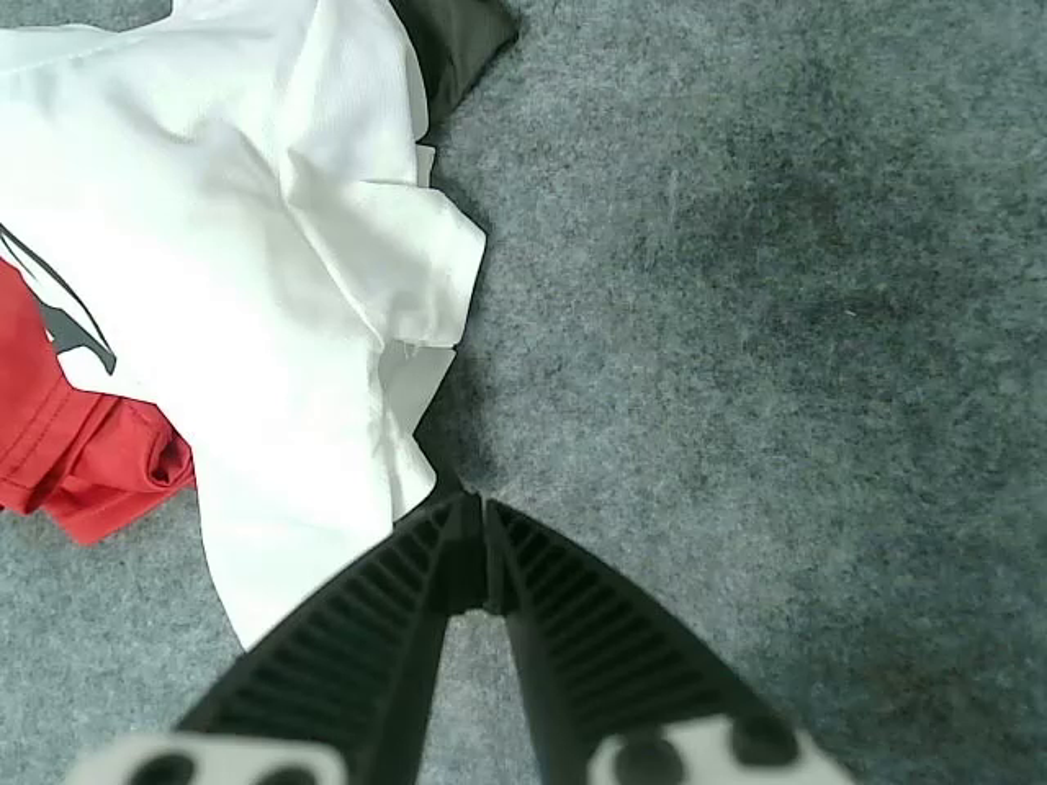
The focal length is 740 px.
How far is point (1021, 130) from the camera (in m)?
0.240
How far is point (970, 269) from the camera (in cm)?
24.3
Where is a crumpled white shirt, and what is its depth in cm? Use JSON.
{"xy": [247, 277], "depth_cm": 21.0}
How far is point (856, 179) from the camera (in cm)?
25.0
